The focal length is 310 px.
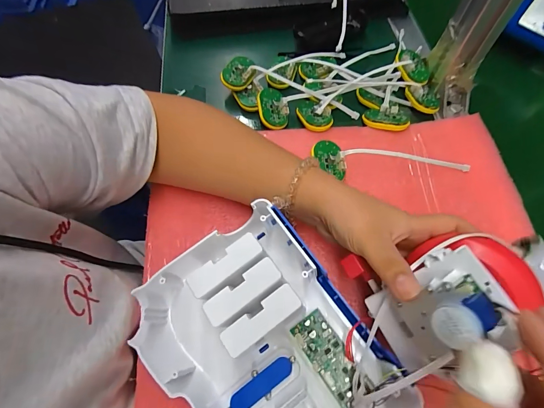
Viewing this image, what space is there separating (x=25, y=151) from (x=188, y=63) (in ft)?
1.177

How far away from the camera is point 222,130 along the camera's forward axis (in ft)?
0.977

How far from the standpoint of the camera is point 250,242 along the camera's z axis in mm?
232

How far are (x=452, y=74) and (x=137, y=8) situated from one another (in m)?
0.855

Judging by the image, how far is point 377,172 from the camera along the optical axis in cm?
32.9

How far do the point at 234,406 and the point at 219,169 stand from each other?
0.658ft

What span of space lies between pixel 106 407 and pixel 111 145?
194 mm

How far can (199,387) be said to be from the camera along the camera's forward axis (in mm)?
237

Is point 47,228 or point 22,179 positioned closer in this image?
point 22,179

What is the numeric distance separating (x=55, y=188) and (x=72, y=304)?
8.4 centimetres

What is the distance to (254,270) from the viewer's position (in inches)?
8.84

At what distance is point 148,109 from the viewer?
27.8 cm

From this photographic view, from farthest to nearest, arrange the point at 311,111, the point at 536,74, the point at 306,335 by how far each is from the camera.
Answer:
1. the point at 536,74
2. the point at 311,111
3. the point at 306,335

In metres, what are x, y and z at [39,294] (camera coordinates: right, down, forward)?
(-0.149, 0.058, 0.206)

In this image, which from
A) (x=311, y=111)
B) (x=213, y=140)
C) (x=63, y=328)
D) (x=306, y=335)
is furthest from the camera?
(x=311, y=111)

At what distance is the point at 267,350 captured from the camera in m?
0.248

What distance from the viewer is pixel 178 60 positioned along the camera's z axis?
0.501 m

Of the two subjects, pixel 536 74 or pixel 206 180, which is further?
pixel 536 74

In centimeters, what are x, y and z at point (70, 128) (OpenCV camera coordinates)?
(-14.3, -5.4, 22.6)

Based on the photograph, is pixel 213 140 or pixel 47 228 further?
pixel 213 140

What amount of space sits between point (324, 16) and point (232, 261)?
409mm

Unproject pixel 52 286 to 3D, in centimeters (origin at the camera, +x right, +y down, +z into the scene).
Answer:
(-14.5, 5.5, 21.2)

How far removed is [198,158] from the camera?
1.025ft
